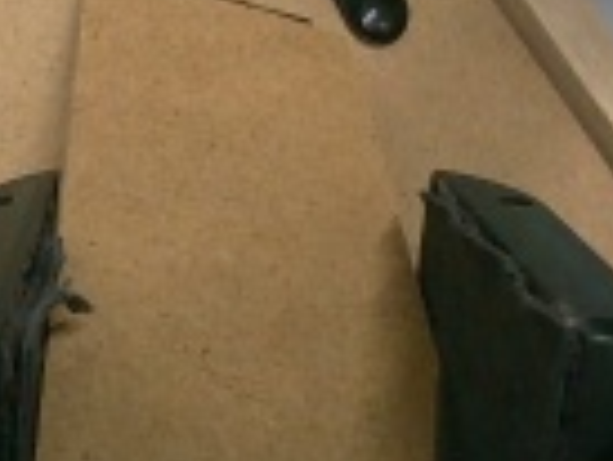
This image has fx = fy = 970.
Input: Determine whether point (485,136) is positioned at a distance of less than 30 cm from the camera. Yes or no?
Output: yes
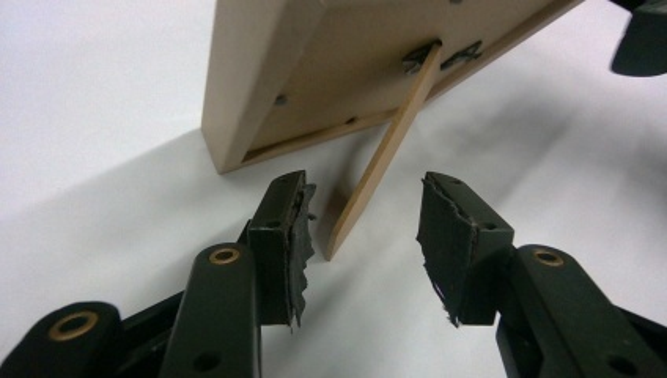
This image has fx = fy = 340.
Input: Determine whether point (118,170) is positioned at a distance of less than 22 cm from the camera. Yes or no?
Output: yes
